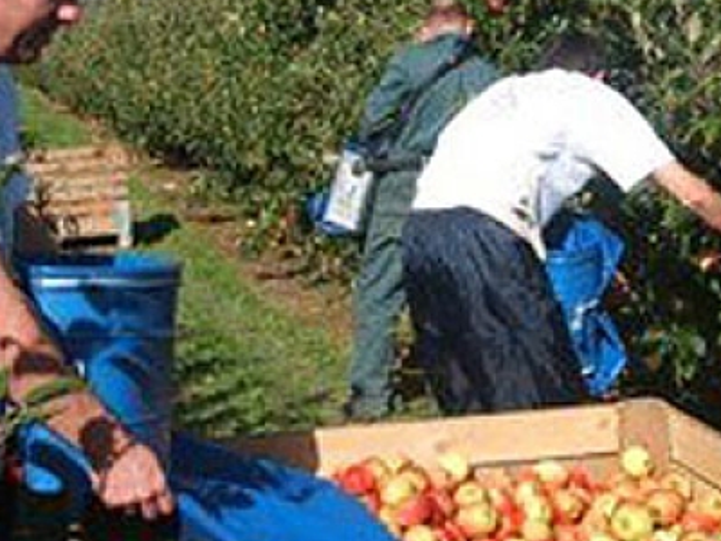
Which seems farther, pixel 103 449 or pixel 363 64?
pixel 363 64

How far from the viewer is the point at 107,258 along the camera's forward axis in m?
3.41

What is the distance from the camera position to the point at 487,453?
4.67 m

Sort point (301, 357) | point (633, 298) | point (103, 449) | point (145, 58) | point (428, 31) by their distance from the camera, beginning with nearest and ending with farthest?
point (103, 449), point (633, 298), point (428, 31), point (301, 357), point (145, 58)

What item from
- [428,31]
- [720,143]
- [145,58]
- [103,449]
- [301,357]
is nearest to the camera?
[103,449]

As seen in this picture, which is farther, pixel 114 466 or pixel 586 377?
pixel 586 377

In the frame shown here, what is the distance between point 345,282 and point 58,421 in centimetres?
958

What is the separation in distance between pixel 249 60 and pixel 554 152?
9766mm

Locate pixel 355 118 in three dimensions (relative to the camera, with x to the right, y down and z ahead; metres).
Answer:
(-0.03, -0.89, 10.91)

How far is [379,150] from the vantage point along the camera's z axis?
321 inches

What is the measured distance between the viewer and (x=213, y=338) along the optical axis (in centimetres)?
1070

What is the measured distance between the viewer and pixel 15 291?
2696 mm

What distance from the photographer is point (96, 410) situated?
2737 millimetres

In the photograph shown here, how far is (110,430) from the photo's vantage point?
274 cm

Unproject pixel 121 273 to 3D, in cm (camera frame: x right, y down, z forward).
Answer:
(-40, 0, 318)

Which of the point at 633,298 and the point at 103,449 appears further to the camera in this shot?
the point at 633,298

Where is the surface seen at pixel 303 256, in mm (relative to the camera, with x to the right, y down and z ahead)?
(-409, -98, 13531)

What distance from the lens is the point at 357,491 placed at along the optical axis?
14.4 ft

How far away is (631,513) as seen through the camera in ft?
14.0

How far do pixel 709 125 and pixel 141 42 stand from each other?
18164 mm

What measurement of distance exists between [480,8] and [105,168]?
6574 millimetres

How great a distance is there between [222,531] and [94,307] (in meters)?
0.60

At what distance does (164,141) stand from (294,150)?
783 centimetres
